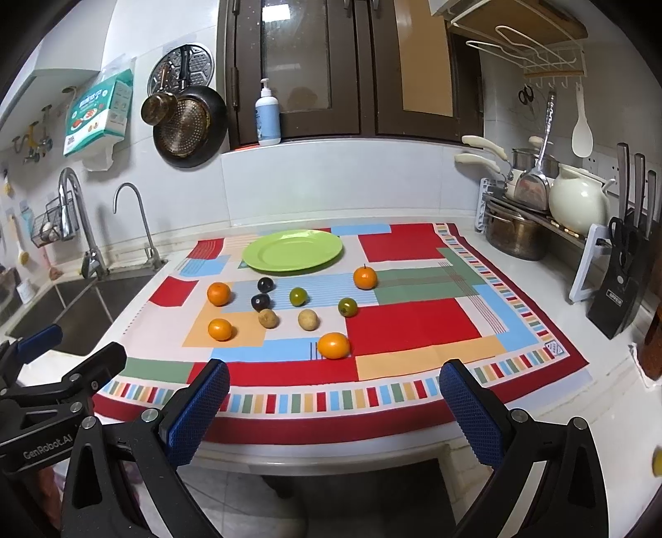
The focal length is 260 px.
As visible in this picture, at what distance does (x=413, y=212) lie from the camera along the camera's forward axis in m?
0.662

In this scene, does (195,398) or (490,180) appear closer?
(195,398)

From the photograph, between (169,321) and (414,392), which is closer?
(414,392)

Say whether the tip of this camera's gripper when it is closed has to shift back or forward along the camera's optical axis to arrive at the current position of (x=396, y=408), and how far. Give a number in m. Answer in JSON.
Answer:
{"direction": "forward", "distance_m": 0.104}

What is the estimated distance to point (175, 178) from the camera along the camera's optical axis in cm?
56.0

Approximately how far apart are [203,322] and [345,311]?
0.738 feet

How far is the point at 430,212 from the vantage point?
66.4 centimetres

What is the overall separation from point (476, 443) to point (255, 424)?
21.8cm

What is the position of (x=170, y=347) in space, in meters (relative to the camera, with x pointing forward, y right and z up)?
(0.312, -0.242, -0.093)

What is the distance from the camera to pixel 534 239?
1.570ft

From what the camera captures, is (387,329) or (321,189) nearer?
(387,329)

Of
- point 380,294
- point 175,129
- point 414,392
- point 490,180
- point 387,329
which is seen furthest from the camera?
point 490,180

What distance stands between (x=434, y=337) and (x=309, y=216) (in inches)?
18.32

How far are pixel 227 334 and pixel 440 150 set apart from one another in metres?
0.660

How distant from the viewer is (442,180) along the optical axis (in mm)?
621

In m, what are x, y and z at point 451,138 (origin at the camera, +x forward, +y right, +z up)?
(0.615, 0.349, 0.436)

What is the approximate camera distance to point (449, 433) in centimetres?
19.7

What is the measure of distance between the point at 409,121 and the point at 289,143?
0.341 meters

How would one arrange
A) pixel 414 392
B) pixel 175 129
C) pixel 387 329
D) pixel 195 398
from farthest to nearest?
pixel 175 129
pixel 387 329
pixel 414 392
pixel 195 398

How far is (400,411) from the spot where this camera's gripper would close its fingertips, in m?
0.149

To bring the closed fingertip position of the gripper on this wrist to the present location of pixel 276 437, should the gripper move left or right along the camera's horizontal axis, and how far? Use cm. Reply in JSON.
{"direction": "left", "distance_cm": 5.7}

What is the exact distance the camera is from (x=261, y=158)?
566 mm

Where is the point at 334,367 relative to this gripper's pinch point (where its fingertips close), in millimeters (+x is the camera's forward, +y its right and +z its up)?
(157, -1, -60)

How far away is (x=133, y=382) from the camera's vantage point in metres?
0.247

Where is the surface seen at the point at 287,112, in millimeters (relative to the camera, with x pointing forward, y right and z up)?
(568, -129, 467)

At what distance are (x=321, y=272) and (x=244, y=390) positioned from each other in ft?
0.910

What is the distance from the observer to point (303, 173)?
59.6 cm
